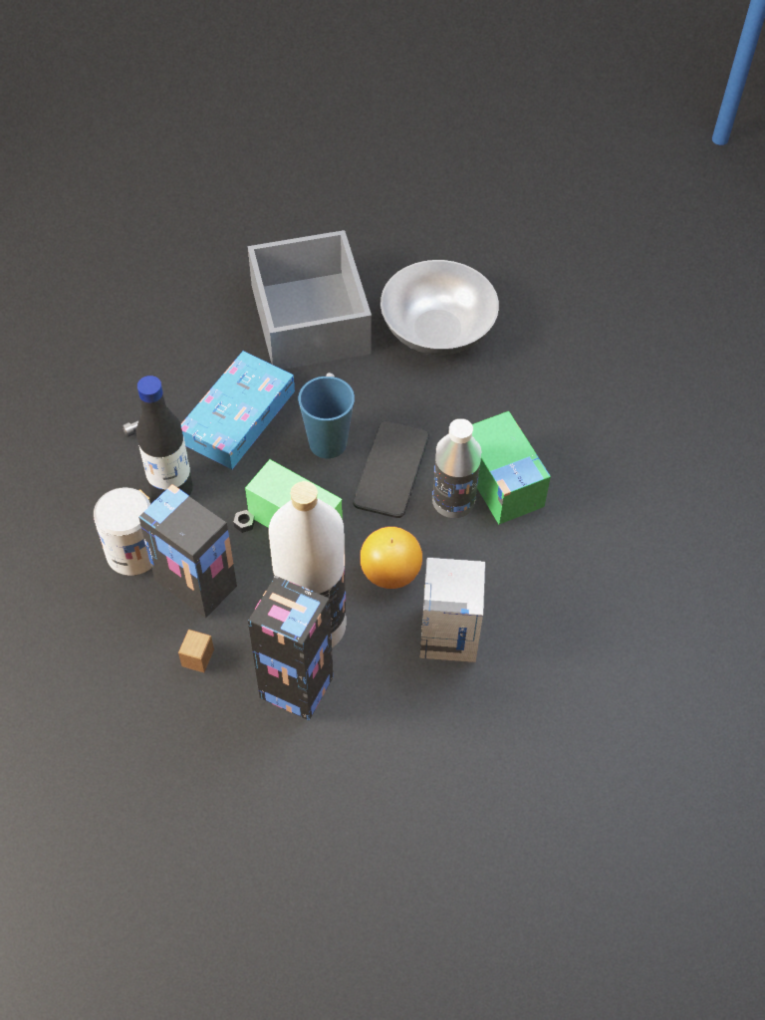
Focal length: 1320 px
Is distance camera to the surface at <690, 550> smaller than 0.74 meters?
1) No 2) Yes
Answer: 1
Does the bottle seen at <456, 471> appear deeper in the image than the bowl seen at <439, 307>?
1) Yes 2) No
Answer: 2
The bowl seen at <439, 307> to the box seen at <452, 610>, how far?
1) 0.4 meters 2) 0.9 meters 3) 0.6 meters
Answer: 3
